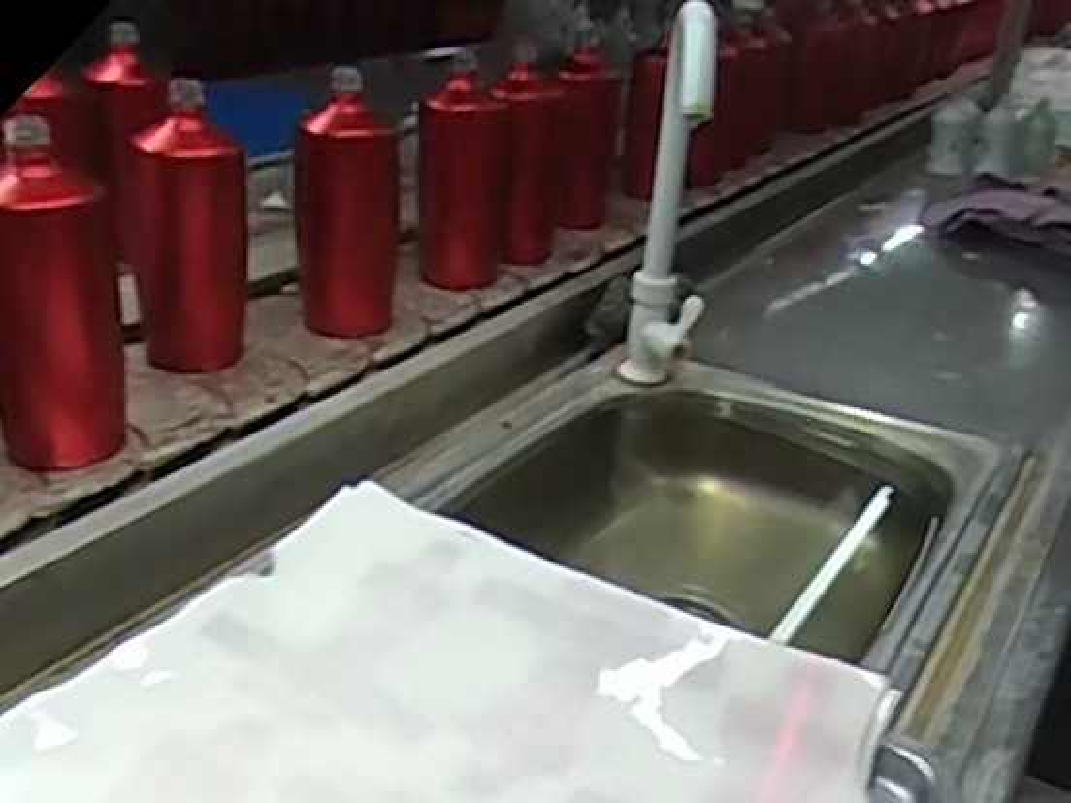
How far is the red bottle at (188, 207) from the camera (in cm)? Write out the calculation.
Edge pixels: (190, 77), (188, 373)
Real size ≈ 22.2 cm
Size in pixels = √((190 − 188)² + (373 − 77)²) = 296 px
Focal length ≈ 1140 px
Distance from the camera = focal length × real size / size in pixels = 1140 × 22.2 / 296 = 85.5 cm
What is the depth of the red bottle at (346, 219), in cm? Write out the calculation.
Edge pixels: (347, 65), (346, 338)
Real size ≈ 23.1 cm
Size in pixels = √((347 − 346)² + (338 − 65)²) = 273 px
Distance from the camera = focal length × real size / size in pixels = 1140 × 23.1 / 273 = 96.5 cm
